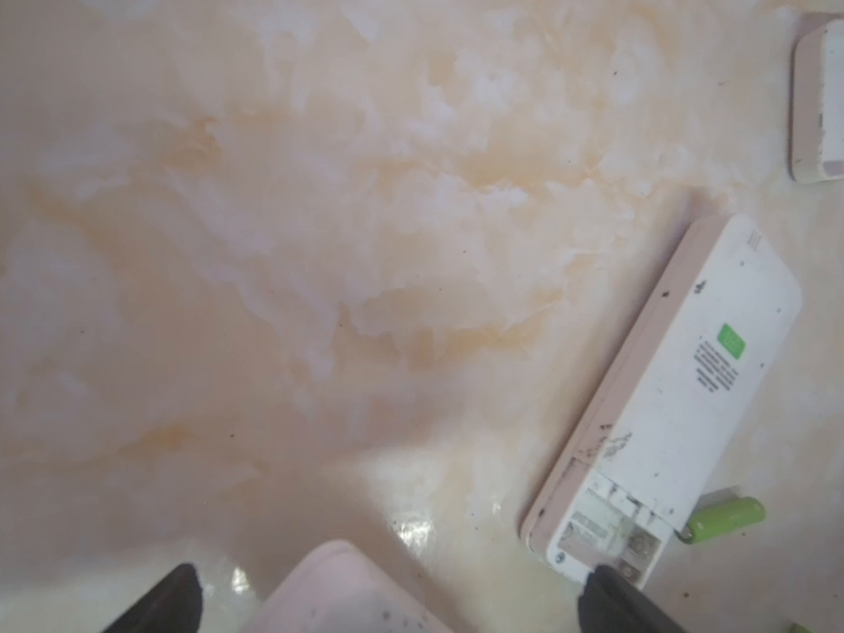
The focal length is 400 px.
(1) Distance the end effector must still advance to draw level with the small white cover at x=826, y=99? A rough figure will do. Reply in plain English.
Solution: Measured along the approach axis, the fingertips are short of the small white cover at x=826, y=99 by 12 centimetres.
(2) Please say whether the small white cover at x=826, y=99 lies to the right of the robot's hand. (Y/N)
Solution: Y
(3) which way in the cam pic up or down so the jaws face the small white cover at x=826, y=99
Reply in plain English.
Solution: Judging by the wrist camera, the tool tip reaches alignment with the small white cover at x=826, y=99 by moving up.
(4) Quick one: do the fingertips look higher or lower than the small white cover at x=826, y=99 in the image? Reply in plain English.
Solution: In the image, the fingertips appear lower than the small white cover at x=826, y=99.
